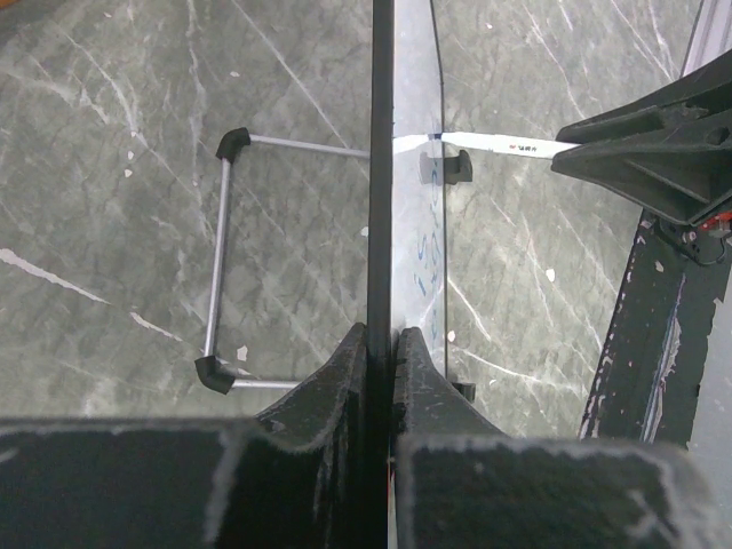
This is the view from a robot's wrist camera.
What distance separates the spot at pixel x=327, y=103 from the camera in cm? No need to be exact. 34
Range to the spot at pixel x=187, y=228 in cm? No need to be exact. 30
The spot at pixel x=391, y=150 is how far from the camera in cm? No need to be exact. 13
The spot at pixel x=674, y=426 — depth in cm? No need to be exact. 40
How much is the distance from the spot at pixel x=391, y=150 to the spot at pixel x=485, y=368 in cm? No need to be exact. 26
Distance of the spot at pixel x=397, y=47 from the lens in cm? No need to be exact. 14
